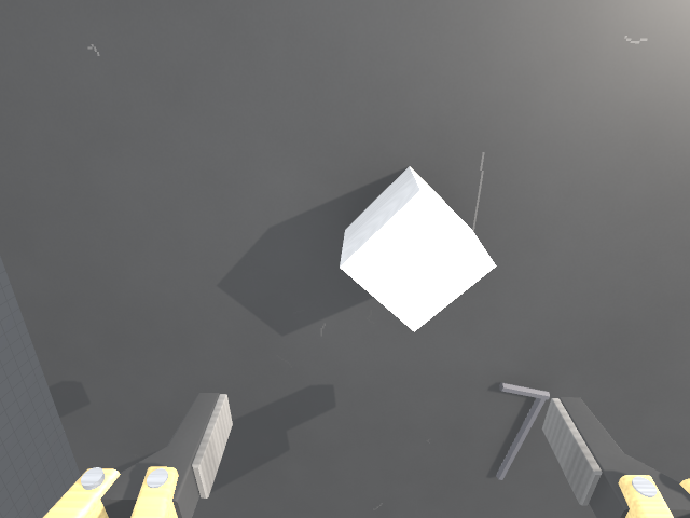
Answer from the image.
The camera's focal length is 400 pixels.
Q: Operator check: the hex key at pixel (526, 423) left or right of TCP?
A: Right
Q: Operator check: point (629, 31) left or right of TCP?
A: Right
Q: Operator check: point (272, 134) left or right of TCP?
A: Left
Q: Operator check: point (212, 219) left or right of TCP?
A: Left
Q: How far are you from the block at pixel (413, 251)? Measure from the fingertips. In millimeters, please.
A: 48 millimeters
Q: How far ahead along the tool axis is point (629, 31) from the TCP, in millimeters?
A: 54 millimeters
